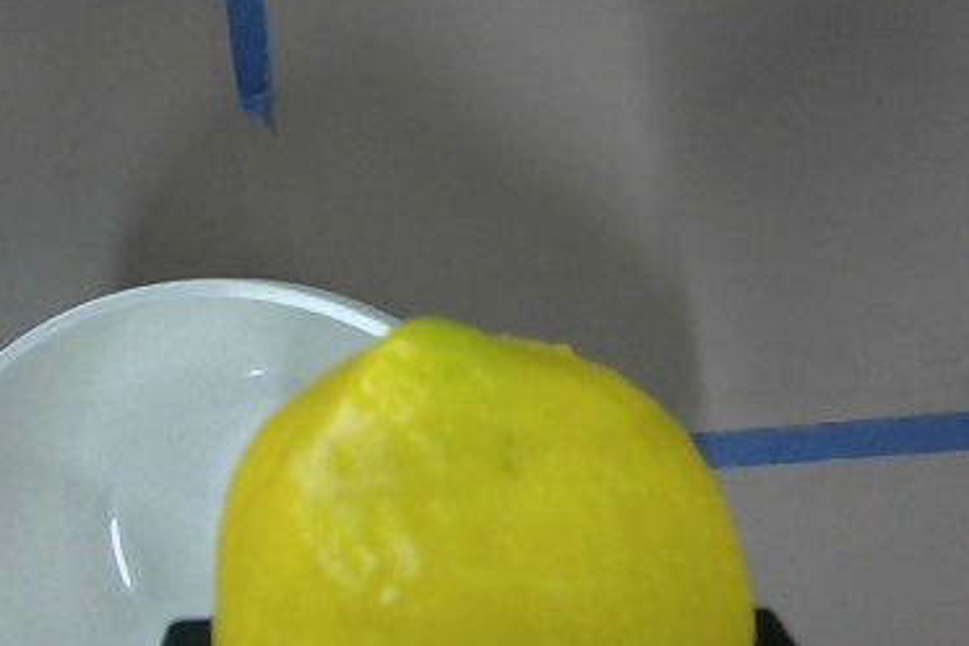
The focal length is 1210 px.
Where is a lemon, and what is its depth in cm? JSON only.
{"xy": [485, 626], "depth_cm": 13.9}
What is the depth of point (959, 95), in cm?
28.3
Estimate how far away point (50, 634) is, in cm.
29.8
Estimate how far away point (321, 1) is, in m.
0.30
